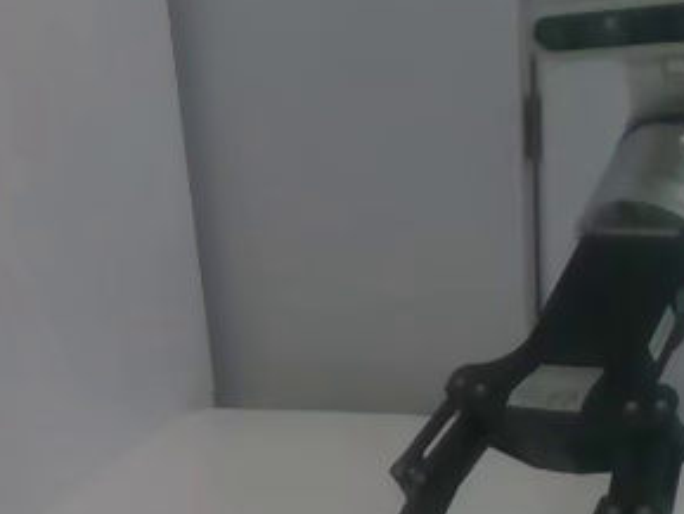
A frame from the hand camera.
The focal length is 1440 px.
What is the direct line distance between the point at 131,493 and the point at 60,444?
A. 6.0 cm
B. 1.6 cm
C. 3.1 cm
A
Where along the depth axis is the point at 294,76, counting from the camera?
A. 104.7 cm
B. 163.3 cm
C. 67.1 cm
A
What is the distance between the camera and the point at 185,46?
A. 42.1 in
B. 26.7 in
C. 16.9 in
A
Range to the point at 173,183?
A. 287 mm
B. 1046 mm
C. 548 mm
B
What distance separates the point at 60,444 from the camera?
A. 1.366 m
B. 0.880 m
B
